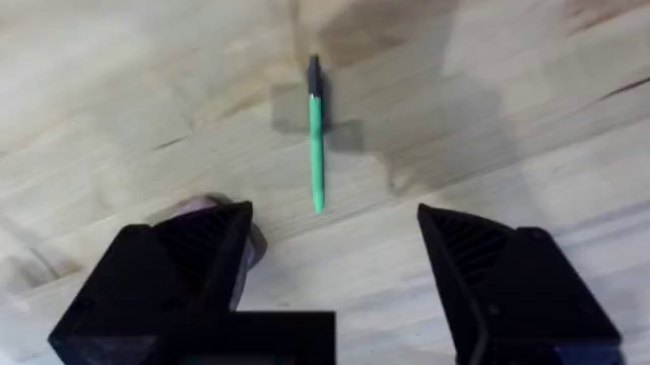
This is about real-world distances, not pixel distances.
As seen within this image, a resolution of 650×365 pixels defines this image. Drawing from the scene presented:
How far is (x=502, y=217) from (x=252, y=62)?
0.270 m

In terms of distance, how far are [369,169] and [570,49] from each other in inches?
7.40

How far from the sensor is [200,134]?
0.348m

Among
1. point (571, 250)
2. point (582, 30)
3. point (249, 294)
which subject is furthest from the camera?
point (249, 294)

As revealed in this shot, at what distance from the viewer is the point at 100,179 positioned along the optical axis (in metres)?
0.377

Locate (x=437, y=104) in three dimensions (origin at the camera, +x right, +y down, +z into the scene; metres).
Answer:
(0.092, -0.062, 0.319)

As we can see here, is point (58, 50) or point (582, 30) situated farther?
point (58, 50)

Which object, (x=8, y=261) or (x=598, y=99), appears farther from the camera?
(x=8, y=261)

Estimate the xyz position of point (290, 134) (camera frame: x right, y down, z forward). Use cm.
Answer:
(-3.5, -3.9, 34.0)

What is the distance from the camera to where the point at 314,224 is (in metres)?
0.374

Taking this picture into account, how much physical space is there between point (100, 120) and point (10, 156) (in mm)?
113

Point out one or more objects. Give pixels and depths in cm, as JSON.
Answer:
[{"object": "green pen", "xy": [315, 147], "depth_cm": 33.8}]

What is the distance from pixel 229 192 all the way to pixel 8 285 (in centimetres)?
31.6

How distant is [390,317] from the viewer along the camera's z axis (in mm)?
412

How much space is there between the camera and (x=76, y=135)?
360 millimetres

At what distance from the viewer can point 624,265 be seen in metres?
0.361

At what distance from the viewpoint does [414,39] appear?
30.1 centimetres

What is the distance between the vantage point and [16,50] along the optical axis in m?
0.334
